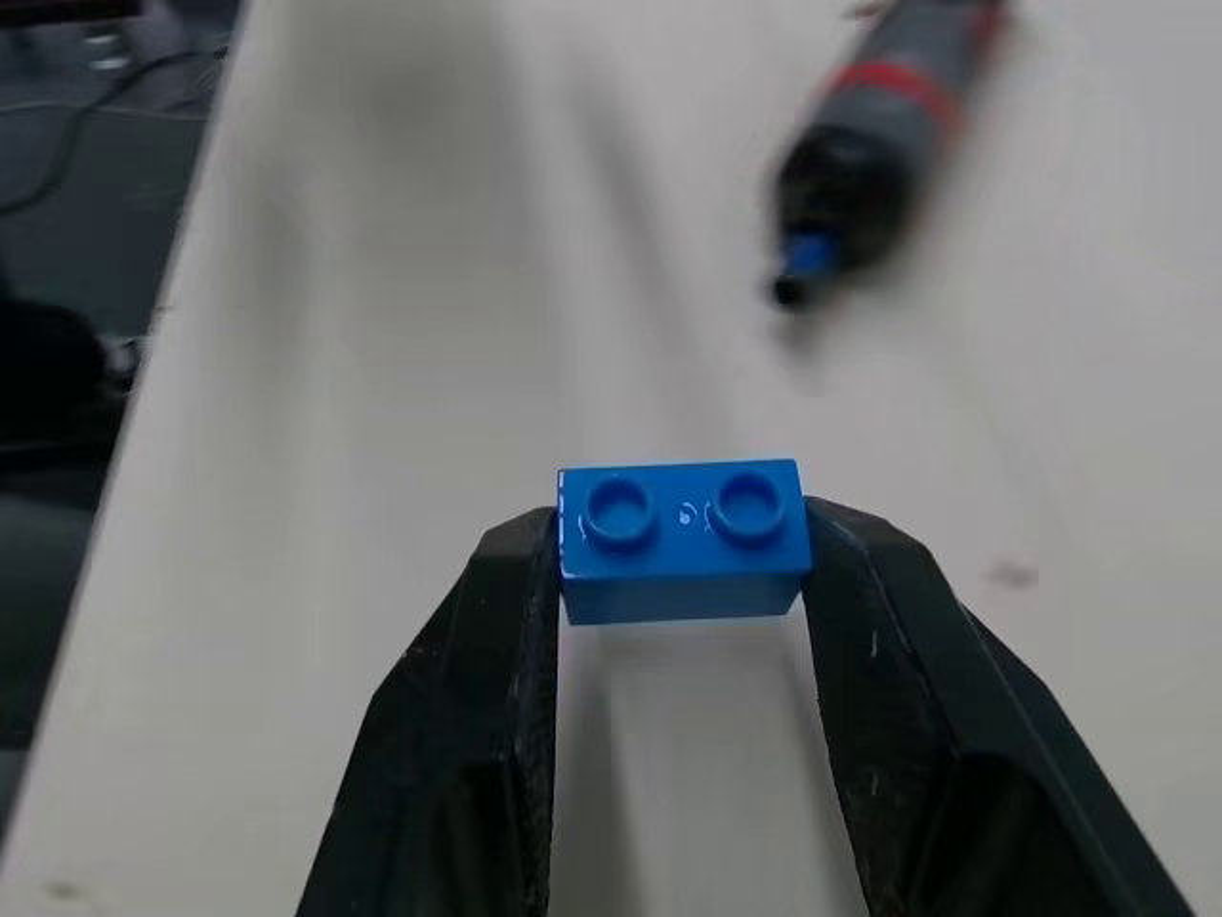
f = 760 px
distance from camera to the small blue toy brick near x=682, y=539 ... 0.09 meters
